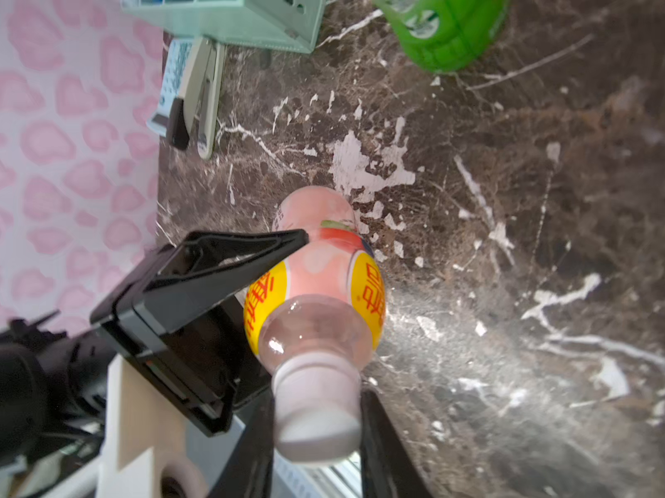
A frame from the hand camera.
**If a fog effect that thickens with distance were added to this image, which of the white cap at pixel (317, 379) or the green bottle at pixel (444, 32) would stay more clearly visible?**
The white cap

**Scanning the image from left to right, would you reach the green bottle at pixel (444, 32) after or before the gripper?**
After

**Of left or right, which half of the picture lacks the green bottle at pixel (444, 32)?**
Left

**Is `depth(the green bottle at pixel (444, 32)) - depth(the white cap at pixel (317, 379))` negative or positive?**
Positive

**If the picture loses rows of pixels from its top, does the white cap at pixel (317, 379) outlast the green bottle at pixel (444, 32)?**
Yes

